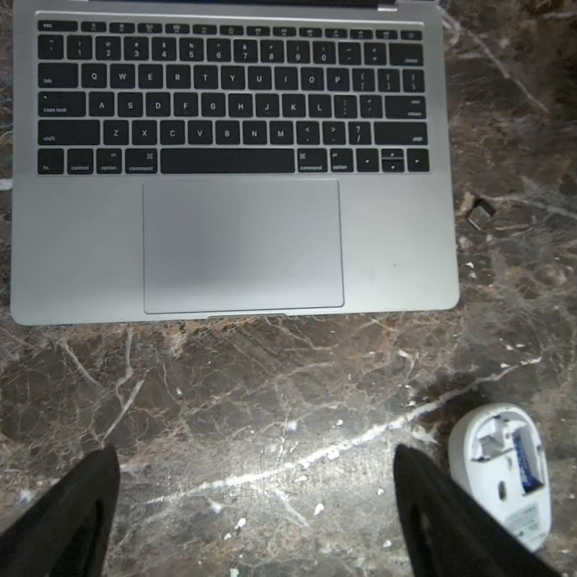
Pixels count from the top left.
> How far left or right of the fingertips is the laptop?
1.6 cm to the left
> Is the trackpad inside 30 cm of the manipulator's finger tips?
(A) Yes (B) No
A
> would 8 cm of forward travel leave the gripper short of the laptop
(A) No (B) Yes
B
